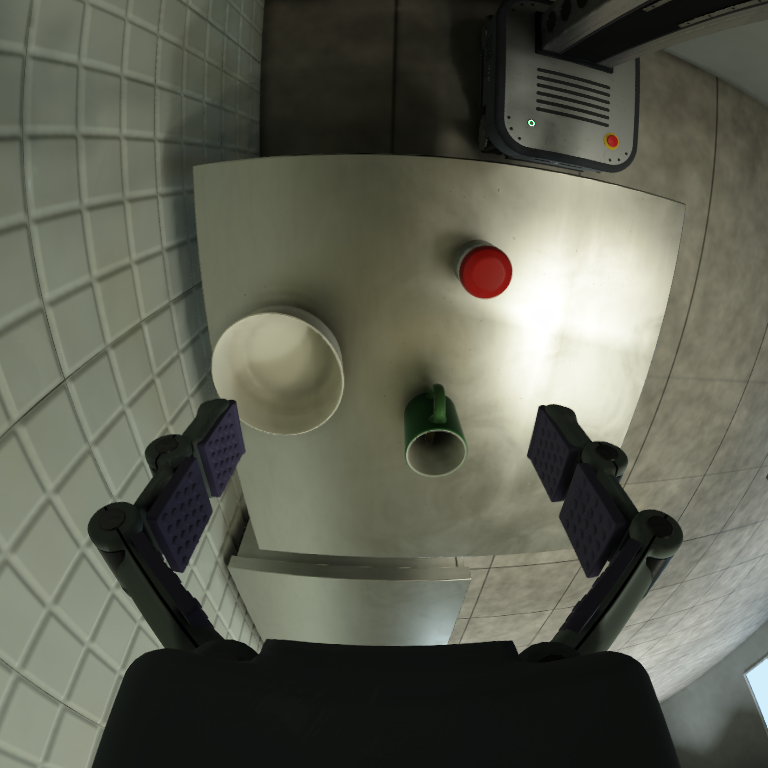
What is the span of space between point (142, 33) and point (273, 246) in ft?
1.495

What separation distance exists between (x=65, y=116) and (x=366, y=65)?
3.047ft

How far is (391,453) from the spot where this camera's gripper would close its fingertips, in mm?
481

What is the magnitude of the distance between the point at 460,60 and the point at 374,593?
4.891 feet

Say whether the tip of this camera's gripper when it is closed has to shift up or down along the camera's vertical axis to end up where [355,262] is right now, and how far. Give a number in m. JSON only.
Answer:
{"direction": "up", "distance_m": 0.165}

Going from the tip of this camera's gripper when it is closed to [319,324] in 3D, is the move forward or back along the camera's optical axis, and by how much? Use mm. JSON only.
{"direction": "forward", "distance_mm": 328}

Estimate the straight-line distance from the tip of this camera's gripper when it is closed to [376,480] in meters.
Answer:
0.520

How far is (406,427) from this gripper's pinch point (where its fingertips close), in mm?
383

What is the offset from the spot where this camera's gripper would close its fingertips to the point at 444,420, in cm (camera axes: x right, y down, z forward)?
(7.3, 2.9, 34.2)

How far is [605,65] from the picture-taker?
65.9cm

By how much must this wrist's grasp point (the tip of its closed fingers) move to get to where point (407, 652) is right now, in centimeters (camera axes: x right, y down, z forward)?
(0.2, 2.3, -9.1)

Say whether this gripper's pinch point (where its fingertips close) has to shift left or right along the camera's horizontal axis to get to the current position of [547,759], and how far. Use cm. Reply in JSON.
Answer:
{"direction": "right", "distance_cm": 1.7}

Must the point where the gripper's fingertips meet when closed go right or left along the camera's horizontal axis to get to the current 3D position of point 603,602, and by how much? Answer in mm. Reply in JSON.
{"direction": "right", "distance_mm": 42}

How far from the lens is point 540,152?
81.5 centimetres

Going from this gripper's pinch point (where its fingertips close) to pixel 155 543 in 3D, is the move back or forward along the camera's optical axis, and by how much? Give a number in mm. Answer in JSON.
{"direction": "back", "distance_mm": 49}

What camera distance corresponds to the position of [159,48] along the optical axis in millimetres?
422

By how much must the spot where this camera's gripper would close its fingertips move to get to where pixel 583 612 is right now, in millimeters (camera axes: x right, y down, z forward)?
(37, 28, -79)

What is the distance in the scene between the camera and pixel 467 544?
72.2 centimetres

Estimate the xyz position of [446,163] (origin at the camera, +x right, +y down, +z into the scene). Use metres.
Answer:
(0.073, -0.257, 0.410)

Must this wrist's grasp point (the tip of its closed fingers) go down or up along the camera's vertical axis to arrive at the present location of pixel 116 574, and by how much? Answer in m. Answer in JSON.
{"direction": "down", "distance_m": 0.032}
